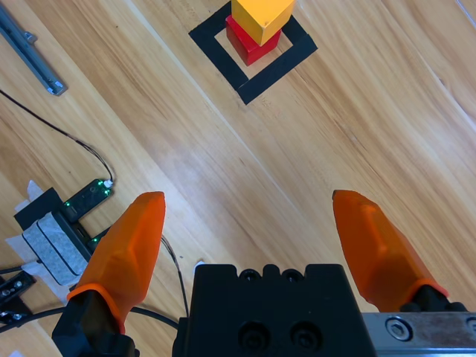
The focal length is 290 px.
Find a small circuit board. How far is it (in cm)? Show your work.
Position in the image: (78, 201)
Edge pixels: (66, 215), (111, 181)
Span in the image = √((111 − 66)² + (215 − 181)²) = 56 px
Physical span ≈ 6.3 cm
Distance from the camera = focal length × physical span ÷ span in the image = 290 × 6.3 ÷ 56 = 32.6 cm
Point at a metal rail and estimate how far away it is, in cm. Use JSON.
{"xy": [30, 52], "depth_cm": 30.5}
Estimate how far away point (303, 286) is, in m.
0.08
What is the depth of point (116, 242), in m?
0.10
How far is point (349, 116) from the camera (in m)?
0.33
